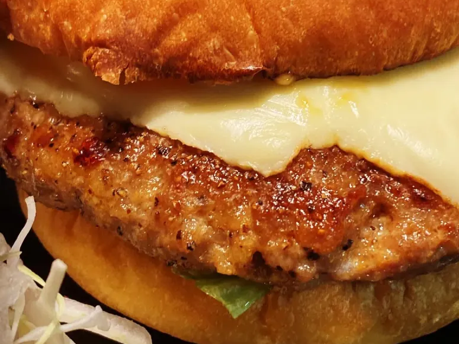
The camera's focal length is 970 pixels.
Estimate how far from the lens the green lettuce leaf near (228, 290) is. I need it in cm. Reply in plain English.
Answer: The green lettuce leaf near (228, 290) appears at a camera distance of 19 cm.
